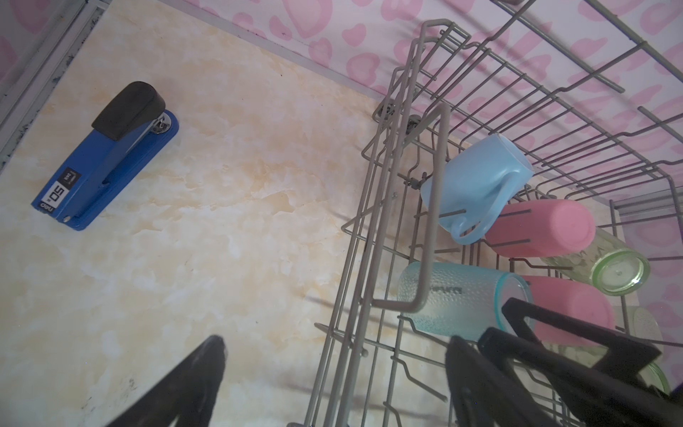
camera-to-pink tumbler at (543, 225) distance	292 millimetres
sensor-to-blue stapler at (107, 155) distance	227 millimetres
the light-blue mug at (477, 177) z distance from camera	268 millimetres
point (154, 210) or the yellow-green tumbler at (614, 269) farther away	the yellow-green tumbler at (614, 269)
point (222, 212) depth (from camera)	292 millimetres
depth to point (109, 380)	223 millimetres
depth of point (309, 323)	295 millimetres
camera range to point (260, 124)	337 millimetres
